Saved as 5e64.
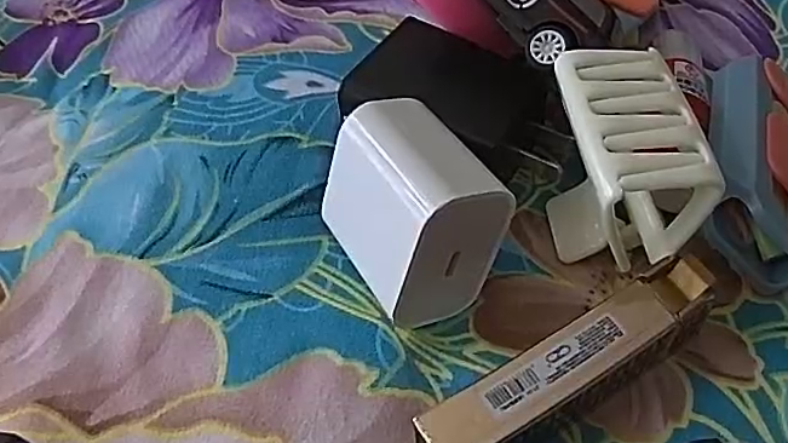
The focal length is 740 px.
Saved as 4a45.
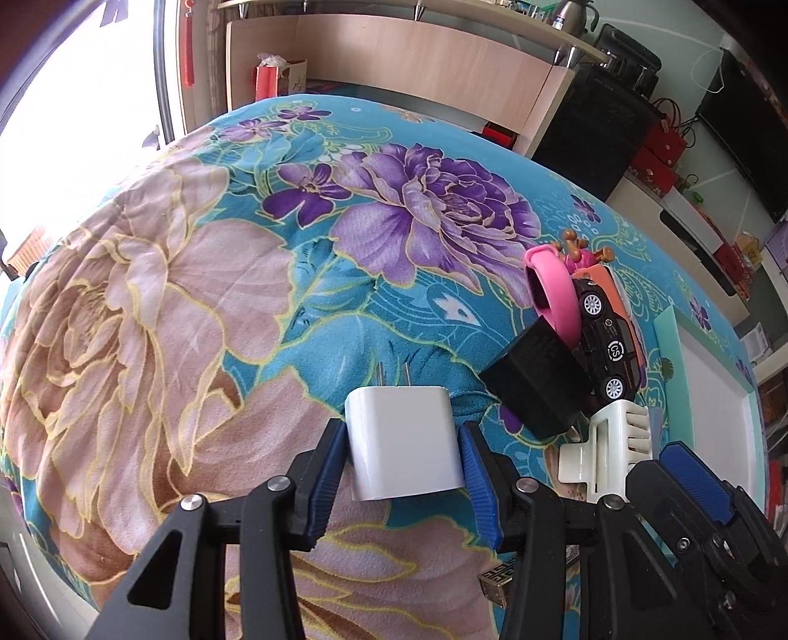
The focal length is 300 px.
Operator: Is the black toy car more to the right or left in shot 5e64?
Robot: Right.
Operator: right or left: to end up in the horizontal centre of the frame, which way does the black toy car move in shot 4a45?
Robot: Left.
